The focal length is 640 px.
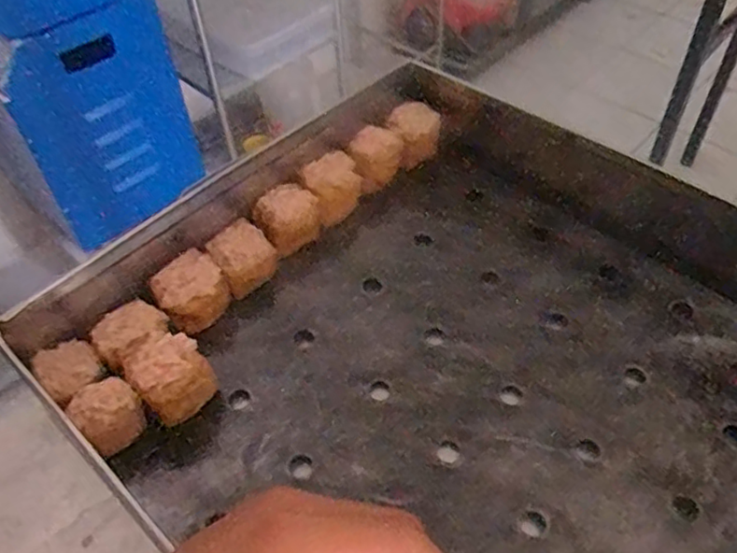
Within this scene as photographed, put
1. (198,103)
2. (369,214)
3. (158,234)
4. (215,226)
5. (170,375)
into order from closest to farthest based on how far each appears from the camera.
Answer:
1. (170,375)
2. (158,234)
3. (215,226)
4. (369,214)
5. (198,103)

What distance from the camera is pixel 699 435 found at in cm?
41.5

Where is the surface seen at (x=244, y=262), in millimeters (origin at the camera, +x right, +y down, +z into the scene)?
(-92, -10, 474)

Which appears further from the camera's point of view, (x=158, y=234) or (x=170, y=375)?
(x=158, y=234)

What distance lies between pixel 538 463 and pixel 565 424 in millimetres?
35

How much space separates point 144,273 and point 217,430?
126mm

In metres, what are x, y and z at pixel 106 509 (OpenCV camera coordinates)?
(-0.167, 0.149, 0.408)

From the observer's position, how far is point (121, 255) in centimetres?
42.8

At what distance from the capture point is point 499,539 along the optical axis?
1.241 ft

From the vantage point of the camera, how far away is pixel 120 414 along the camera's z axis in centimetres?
39.5

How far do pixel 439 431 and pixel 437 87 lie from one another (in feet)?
0.988

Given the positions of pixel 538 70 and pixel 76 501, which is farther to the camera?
pixel 538 70

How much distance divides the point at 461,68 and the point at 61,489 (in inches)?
72.61

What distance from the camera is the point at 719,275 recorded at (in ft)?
1.606

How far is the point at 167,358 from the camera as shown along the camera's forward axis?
1.326 ft

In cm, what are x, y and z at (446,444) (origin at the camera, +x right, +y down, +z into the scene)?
(5.2, 11.2, 42.5)

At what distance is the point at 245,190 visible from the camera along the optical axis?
0.490 meters

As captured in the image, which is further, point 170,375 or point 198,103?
point 198,103

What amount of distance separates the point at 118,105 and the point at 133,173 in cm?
28.5

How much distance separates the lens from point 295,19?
4.687 feet

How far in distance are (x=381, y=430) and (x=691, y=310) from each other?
0.250 metres

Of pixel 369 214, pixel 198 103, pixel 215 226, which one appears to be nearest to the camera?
pixel 215 226

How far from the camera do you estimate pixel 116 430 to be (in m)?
0.401
